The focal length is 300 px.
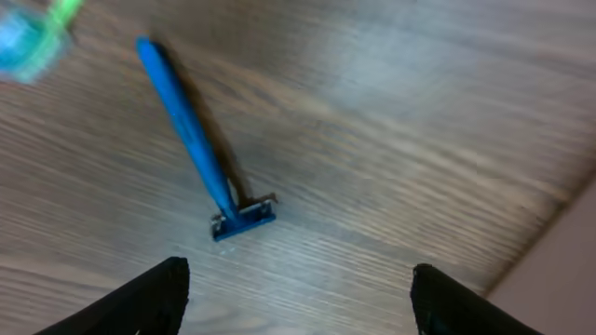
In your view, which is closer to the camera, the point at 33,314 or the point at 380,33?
the point at 380,33

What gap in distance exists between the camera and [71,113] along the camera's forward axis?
16.1 centimetres

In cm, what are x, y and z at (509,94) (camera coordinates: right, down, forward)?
(11.3, -4.0, 16.1)

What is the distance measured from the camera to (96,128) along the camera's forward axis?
164 millimetres

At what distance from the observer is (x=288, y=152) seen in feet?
0.56

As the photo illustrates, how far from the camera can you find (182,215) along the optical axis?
0.18 meters

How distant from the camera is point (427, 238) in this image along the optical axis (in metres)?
0.19

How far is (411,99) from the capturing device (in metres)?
0.16

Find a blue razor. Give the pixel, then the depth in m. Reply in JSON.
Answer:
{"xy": [200, 154], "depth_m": 0.154}

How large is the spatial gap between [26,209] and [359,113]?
20.7 cm

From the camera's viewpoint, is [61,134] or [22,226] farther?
[22,226]

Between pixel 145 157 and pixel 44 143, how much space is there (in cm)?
5.6

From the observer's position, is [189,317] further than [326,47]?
Yes

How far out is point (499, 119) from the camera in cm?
16.6

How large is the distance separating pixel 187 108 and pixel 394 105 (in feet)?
0.35

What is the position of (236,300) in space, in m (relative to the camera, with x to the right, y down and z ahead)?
(-0.044, 0.092, 0.210)

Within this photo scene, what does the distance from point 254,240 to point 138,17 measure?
137mm

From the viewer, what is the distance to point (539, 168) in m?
0.18
